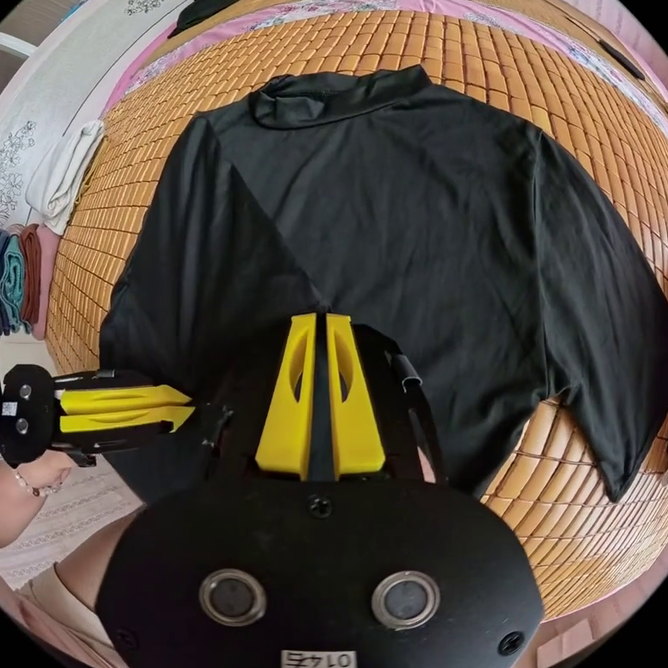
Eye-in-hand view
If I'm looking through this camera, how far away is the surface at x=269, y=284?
17.9 centimeters
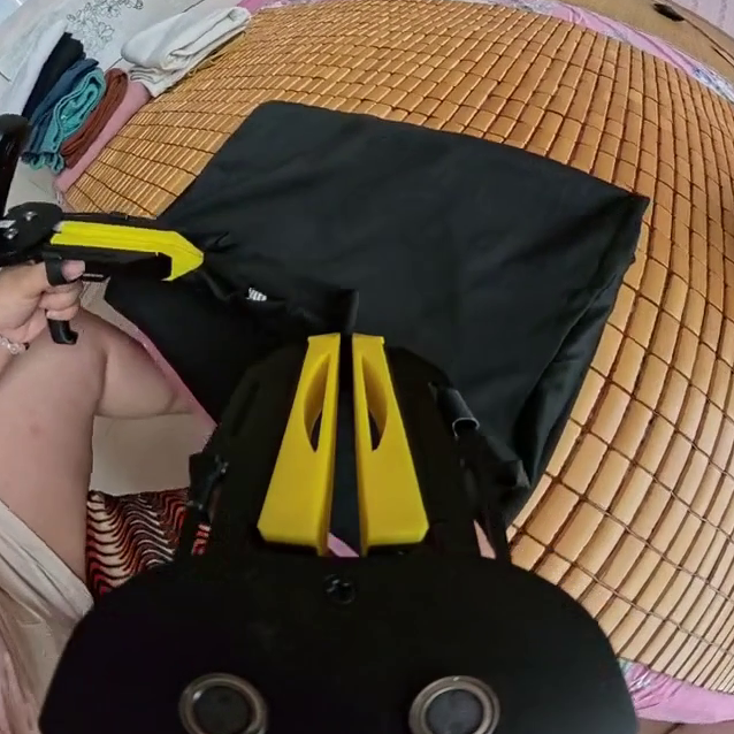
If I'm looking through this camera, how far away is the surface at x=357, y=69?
33.6 centimeters
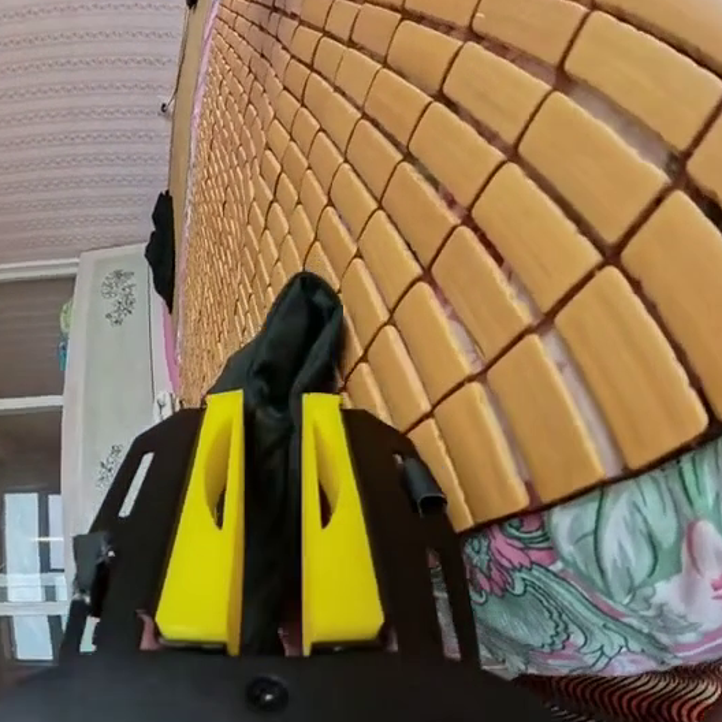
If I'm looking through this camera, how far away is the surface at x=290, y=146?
21.3 centimeters
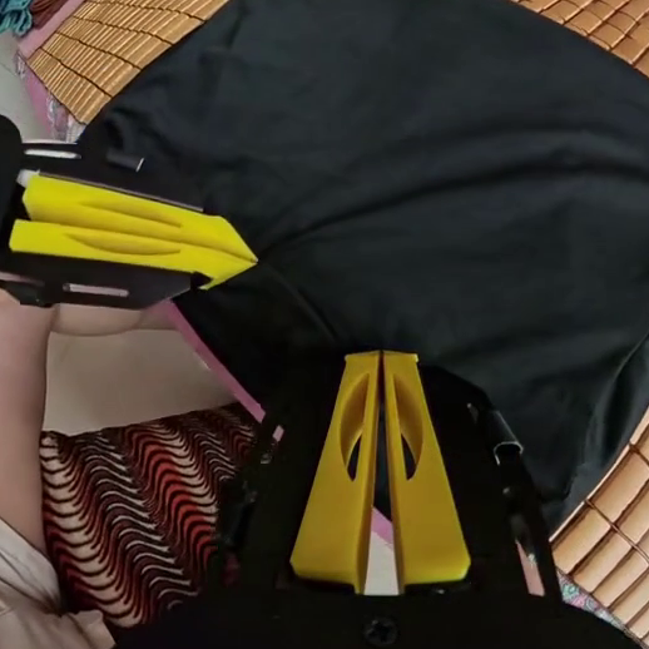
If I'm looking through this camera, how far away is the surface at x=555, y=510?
12.9 centimeters
